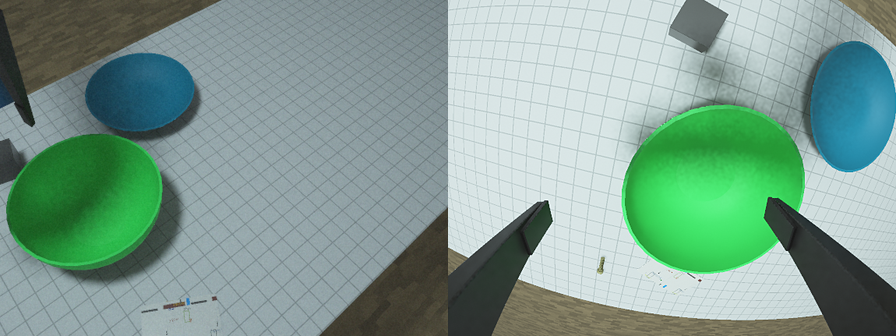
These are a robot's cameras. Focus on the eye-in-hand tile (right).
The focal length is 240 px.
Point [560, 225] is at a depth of 0.292 metres.
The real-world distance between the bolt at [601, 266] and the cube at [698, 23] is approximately 0.315 metres.
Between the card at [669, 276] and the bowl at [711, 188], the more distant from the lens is the card.
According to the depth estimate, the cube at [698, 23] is 0.183 metres from the camera.
